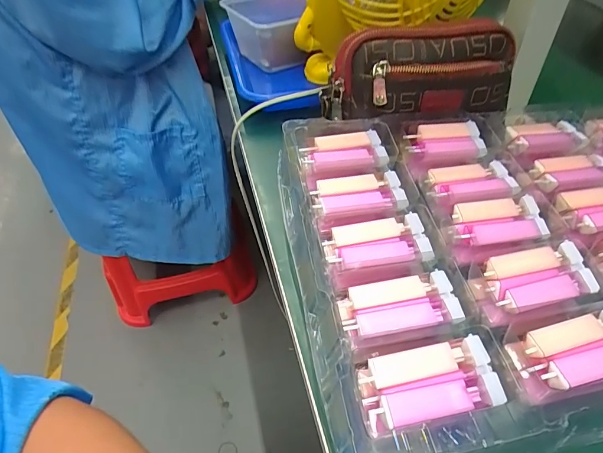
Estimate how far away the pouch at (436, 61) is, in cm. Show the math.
Edges: (334, 71), (514, 62)
Real size ≈ 17.0 cm
Size in pixels = √((514 − 334)² + (71 − 62)²) = 180 px
Focal length ≈ 400 px
Depth = focal length × real size ÷ size in pixels = 400 × 17.0 ÷ 180 = 37.8 cm
